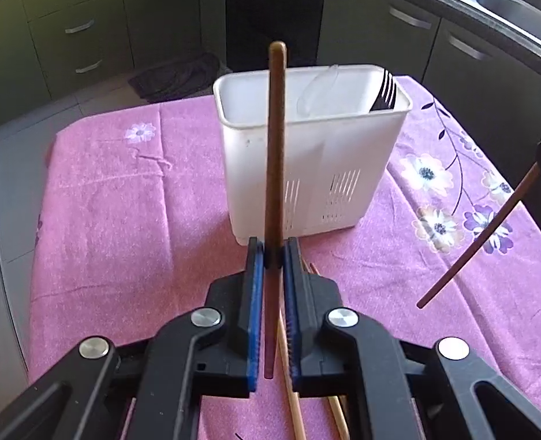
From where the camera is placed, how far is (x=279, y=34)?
1208 mm

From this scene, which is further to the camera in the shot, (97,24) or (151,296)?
(97,24)

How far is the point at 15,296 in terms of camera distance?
98.3 cm

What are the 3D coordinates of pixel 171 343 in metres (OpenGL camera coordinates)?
(-0.022, -0.028, -0.074)

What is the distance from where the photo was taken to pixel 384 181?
40.7 cm

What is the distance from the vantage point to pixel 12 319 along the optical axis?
93.4cm

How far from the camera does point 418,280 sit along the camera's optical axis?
0.332m

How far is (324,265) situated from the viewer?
0.341 m

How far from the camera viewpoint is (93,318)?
292mm

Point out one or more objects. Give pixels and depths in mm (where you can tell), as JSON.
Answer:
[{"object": "white plastic utensil holder", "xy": [312, 162], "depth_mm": 262}, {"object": "dark brown chopstick", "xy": [276, 142], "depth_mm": 101}, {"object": "pink flowered tablecloth", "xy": [136, 223], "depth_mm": 357}, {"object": "sink", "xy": [529, 26]}]

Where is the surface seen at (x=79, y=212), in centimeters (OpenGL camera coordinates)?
(-21.3, 0.2, -35.9)

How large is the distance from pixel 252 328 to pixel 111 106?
1795mm

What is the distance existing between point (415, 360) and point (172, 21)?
188.1 cm

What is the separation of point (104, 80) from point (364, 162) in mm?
1724

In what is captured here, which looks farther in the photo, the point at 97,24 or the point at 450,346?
the point at 97,24

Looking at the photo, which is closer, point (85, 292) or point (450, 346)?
point (450, 346)

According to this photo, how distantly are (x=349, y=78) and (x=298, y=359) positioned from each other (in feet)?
0.822

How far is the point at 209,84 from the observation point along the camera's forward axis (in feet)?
5.568
